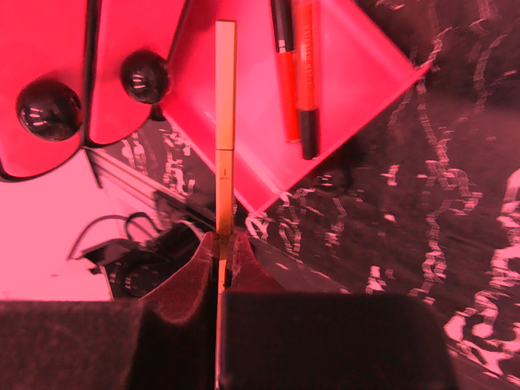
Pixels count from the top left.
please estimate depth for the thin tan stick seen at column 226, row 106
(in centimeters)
The depth of the thin tan stick seen at column 226, row 106 is 11.4 cm.
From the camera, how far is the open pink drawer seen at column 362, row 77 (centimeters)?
From where the picture was taken, the open pink drawer seen at column 362, row 77 is about 21.7 cm away.
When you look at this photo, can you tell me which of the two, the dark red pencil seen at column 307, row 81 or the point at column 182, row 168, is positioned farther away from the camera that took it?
Of the pair the dark red pencil seen at column 307, row 81 and the point at column 182, row 168, the one farther out is the point at column 182, row 168.
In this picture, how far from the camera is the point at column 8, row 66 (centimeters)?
Measured from the camera, the point at column 8, row 66 is 14.7 cm away.
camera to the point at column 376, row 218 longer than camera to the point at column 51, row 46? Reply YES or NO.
YES
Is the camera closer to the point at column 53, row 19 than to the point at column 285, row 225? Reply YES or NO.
YES
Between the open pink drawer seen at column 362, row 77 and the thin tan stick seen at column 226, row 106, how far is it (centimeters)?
The distance of the thin tan stick seen at column 226, row 106 from the open pink drawer seen at column 362, row 77 is about 13.3 cm.
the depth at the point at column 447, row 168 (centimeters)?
Along the camera's viewing axis, the point at column 447, row 168 is 21.1 cm out.
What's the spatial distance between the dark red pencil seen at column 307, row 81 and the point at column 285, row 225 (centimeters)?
The point at column 285, row 225 lies at a distance from the dark red pencil seen at column 307, row 81 of about 15.5 cm.
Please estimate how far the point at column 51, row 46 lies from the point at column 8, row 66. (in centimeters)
The distance from the point at column 51, row 46 to the point at column 8, row 66 is 2.0 cm.
